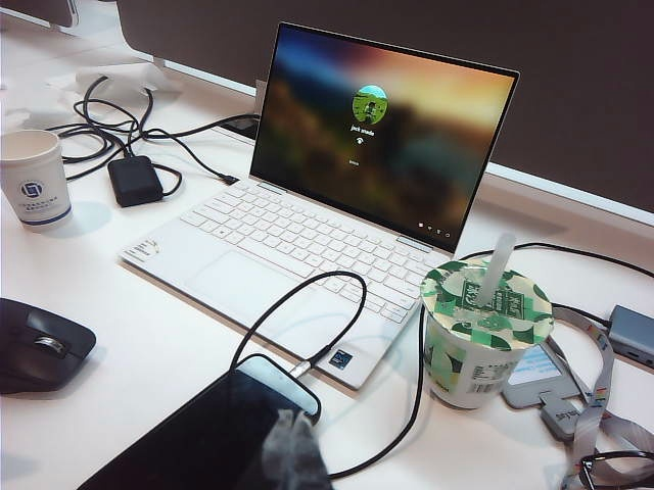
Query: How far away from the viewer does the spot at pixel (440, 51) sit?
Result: around 24.6 inches
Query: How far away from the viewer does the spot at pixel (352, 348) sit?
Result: around 15.9 inches
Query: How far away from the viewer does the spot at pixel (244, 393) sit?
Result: around 14.1 inches
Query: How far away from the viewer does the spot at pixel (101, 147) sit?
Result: around 27.1 inches
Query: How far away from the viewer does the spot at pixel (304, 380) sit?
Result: around 15.1 inches
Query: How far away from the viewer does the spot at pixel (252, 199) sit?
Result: around 23.1 inches
